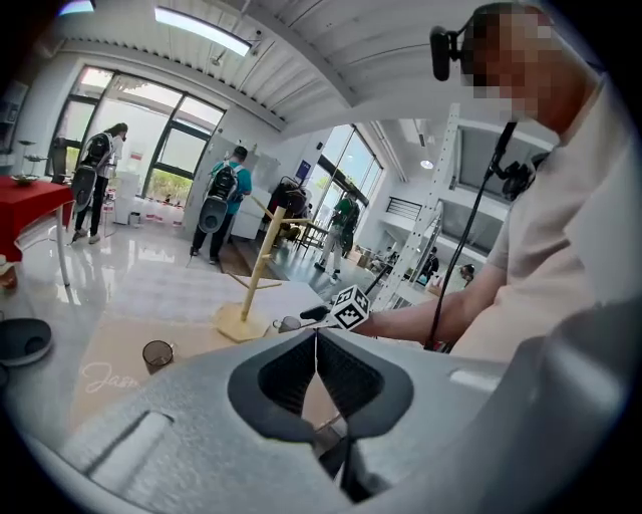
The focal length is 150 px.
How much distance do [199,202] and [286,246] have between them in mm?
2157

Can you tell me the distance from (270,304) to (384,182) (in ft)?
22.596

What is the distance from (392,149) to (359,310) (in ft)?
20.833

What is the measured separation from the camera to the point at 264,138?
2595 mm

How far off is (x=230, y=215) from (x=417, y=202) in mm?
6746

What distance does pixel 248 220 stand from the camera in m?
2.762

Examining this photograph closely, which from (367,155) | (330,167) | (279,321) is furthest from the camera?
(367,155)

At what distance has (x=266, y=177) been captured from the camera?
8.924 feet

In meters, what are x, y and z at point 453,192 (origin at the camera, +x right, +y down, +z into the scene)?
(0.515, -0.243, 0.446)

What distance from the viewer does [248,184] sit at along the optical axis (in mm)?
1759

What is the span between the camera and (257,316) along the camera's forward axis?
1.425ft

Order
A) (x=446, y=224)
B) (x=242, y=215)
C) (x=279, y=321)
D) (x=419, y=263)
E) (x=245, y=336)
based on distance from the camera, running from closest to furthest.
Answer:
(x=245, y=336) < (x=279, y=321) < (x=446, y=224) < (x=419, y=263) < (x=242, y=215)

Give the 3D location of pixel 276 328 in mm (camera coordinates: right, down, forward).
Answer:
(-136, 230, 437)

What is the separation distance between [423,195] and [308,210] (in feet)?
16.593

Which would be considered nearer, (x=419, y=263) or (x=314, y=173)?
(x=419, y=263)

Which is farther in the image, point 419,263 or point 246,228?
point 246,228

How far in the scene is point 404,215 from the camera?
5.970m

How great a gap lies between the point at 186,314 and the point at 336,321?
0.393m

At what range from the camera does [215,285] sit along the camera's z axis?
48.3cm

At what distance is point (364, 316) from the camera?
0.317 m

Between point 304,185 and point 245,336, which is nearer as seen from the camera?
point 245,336

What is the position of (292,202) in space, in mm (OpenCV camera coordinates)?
(-578, -1118, 3064)

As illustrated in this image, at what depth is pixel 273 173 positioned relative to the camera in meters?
2.748
